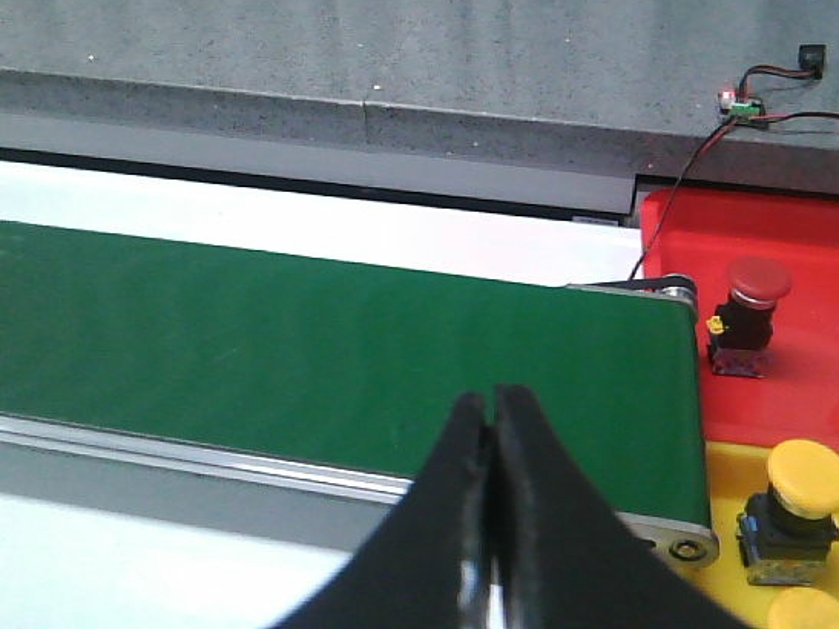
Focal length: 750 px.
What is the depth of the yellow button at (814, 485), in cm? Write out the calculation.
Physical size ≈ 3.6 cm
Edges: (789, 440), (829, 512)
Size in pixels = √((829 − 789)² + (512 − 440)²) = 82 px
Depth = focal length × physical size / size in pixels = 750 × 3.6 / 82 = 32.9 cm
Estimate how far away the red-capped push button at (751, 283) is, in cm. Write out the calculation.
Physical size ≈ 3.4 cm
Edges: (730, 283), (790, 283)
Size in pixels = 790 − 730 = 60 px
Depth = focal length × physical size / size in pixels = 750 × 3.4 / 60 = 42.5 cm
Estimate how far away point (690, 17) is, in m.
0.752
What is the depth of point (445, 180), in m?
0.638
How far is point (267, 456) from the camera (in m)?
0.358
